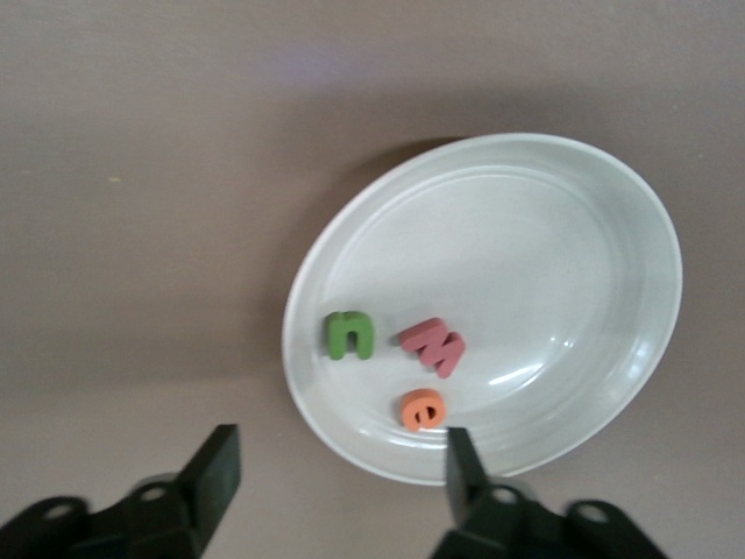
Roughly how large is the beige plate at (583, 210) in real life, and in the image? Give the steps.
Physical size ≈ 19.4 cm
Opposite edges: (296, 402), (669, 216)
Size in pixels = √((669 − 296)² + (402 − 216)²) = 417 px
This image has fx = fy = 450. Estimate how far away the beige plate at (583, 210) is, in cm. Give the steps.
Distance = focal length × physical size ÷ size in pixels = 450 × 19.4 ÷ 417 = 20.9 cm
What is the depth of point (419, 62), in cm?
18.5
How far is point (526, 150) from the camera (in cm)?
18.8
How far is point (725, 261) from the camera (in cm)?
24.9
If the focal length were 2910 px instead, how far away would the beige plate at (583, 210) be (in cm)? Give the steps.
Distance = focal length × physical size ÷ size in pixels = 2910 × 19.4 ÷ 417 = 135.4 cm
